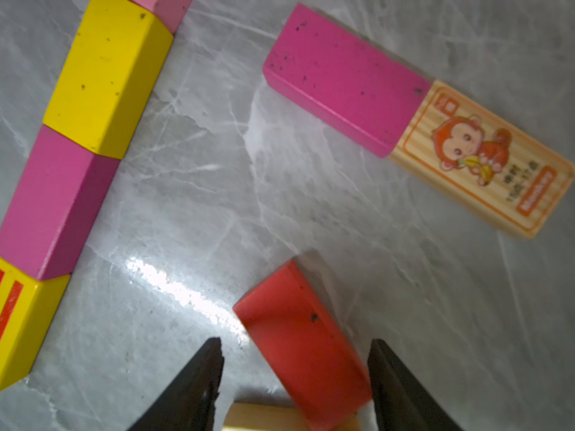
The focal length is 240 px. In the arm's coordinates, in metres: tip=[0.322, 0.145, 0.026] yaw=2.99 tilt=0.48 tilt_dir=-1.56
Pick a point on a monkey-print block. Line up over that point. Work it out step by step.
Monkey-print block: pixel (483, 157)
Going straight down, the gripper lands at: (297, 352)
Offset right in the image ≈ 0.069 m
Offset up in the image ≈ 0.071 m
Image right, in the arm's axes = (cos(yaw), sin(yaw)) = (cos(2.99), sin(2.99)) = (-0.989, 0.151)
Image up, in the arm's axes = (-sin(yaw), cos(yaw)) = (-0.151, -0.989)
Move = offset right · image right + offset up · image up = 0.069 · (-0.989, 0.151) + 0.071 · (-0.151, -0.989) = (-0.079, -0.060) m
Goal = tip + move = (0.322, 0.145) + (-0.079, -0.060) = (0.243, 0.085) m
Distance to move = √((-0.079)² + (-0.060)²) = 0.099 m
Lined up to begin with (within 0.02 m)? 0.099 ≥ 0.02, so no
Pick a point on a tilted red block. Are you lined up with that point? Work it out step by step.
Tilted red block: pixel (300, 328)
Going straight down, the gripper lands at: (297, 352)
Offset right in the image ≈ 0.002 m
Offset up in the image ≈ 0.009 m
Image right, in the arm's axes = (cos(yaw), sin(yaw)) = (cos(2.99), sin(2.99)) = (-0.989, 0.151)
Image up, in the arm's axes = (-sin(yaw), cos(yaw)) = (-0.151, -0.989)
Move = offset right · image right + offset up · image up = 0.002 · (-0.989, 0.151) + 0.009 · (-0.151, -0.989) = (-0.003, -0.009) m
Goal = tip + move = (0.322, 0.145) + (-0.003, -0.009) = (0.319, 0.136) m
Distance to move = √((-0.003)² + (-0.009)²) = 0.009 m
Lined up (within 0.02 m)? 0.009 < 0.02, so yes
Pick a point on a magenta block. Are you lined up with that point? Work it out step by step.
Magenta block: pixel (341, 79)
Going straight down, the gripper lands at: (297, 352)
Offset right in the image ≈ 0.017 m
Offset up in the image ≈ 0.100 m
Image right, in the arm's axes = (cos(yaw), sin(yaw)) = (cos(2.99), sin(2.99)) = (-0.989, 0.151)
Image up, in the arm's axes = (-sin(yaw), cos(yaw)) = (-0.151, -0.989)
Move = offset right · image right + offset up · image up = 0.017 · (-0.989, 0.151) + 0.100 · (-0.151, -0.989) = (-0.032, -0.096) m
Goal = tip + move = (0.322, 0.145) + (-0.032, -0.096) = (0.290, 0.049) m
Distance to move = √((-0.032)² + (-0.096)²) = 0.101 m
Lined up (within 0.02 m)? 0.101 ≥ 0.02, so no
